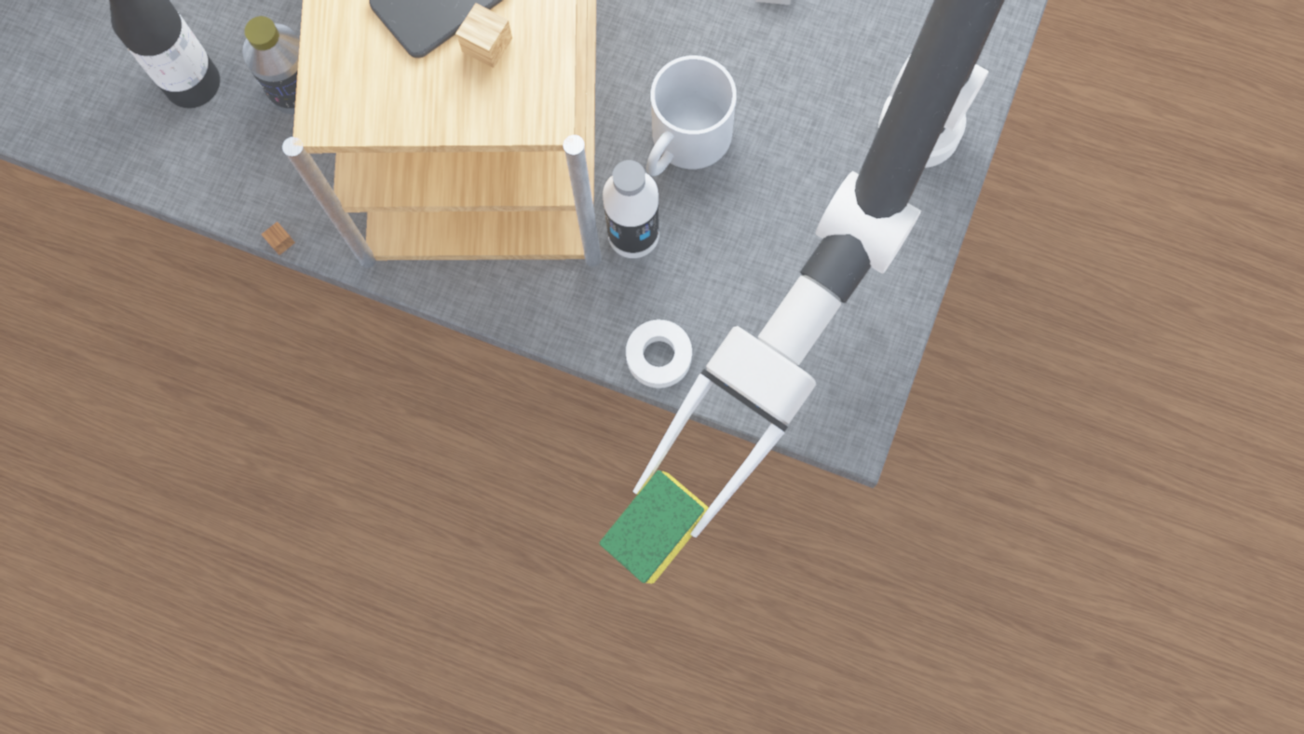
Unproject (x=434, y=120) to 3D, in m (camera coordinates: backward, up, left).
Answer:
(-1.106, 0.201, 0.177)

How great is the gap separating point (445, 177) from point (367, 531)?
967mm

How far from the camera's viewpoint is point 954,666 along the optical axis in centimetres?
200.9

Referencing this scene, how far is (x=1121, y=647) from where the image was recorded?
2.012 meters

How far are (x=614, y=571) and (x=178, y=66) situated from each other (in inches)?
40.14

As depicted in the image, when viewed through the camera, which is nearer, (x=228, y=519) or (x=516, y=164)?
(x=516, y=164)

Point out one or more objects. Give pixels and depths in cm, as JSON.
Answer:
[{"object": "block", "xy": [278, 238], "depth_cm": 136.1}, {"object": "cube", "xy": [484, 35], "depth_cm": 109.0}]

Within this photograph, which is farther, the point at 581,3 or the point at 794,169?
the point at 794,169

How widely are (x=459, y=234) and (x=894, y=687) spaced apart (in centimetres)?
103.7

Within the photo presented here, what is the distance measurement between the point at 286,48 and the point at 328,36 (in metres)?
0.218

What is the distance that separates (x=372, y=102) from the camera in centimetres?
111.1

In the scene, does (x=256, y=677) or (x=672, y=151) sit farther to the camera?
(x=256, y=677)

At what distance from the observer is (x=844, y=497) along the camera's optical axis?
6.804 ft

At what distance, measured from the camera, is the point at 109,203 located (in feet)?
7.258

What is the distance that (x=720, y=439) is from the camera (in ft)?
6.888

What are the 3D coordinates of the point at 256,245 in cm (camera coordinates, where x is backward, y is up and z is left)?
(-138.1, 12.4, 40.2)

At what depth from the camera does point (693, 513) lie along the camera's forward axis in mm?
1186

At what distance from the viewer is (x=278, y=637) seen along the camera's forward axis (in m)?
2.033
